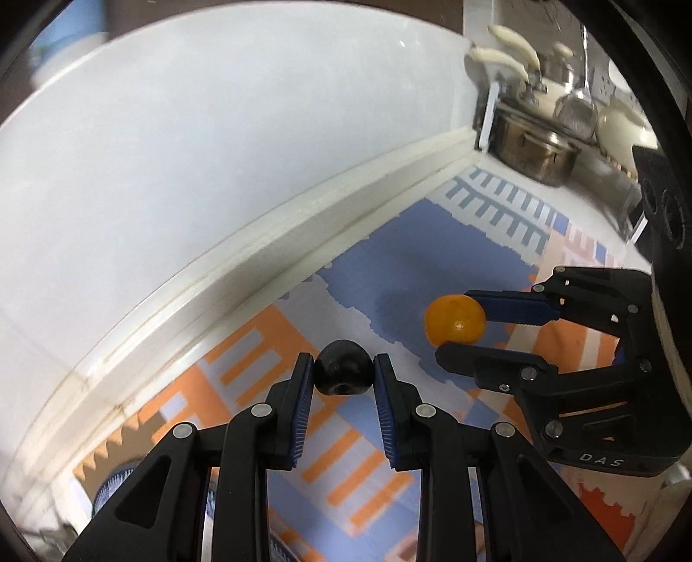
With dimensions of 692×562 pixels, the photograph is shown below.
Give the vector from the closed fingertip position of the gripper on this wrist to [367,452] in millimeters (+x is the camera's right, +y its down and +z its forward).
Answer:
(17, 73, 27)

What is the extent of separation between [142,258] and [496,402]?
0.290 meters

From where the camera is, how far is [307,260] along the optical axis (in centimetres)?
26.8

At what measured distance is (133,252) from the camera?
0.147 m

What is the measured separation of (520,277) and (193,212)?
0.318 meters

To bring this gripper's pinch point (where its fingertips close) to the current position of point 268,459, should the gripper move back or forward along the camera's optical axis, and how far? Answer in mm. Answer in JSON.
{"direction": "back", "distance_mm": 67}

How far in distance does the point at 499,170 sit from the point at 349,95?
352 mm

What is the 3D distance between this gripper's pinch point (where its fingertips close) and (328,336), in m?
0.084

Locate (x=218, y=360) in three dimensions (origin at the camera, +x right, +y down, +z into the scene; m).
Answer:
(-0.104, 0.056, 0.200)

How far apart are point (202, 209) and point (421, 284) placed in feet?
0.660

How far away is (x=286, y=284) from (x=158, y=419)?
0.175 metres

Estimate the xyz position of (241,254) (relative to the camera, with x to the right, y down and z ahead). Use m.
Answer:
(-0.088, -0.034, 0.219)

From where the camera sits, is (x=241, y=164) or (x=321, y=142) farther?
(x=321, y=142)

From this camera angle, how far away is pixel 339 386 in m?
0.110

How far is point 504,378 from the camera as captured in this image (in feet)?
0.332

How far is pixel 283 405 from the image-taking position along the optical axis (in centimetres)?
8.1

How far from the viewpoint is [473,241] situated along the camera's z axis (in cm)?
27.8

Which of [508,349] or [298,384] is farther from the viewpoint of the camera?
[508,349]

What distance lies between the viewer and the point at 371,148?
278mm

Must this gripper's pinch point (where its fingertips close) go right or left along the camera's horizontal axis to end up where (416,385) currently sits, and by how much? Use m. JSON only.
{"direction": "right", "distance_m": 0.055}

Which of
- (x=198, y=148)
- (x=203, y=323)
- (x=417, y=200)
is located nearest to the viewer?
(x=198, y=148)

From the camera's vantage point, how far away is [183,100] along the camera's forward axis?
11.3 centimetres

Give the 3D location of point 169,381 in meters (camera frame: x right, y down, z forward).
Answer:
(-0.151, 0.077, 0.186)

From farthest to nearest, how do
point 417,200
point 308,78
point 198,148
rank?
point 417,200, point 308,78, point 198,148

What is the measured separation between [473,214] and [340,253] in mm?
188

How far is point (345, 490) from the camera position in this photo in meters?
0.141

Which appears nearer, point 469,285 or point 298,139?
point 298,139
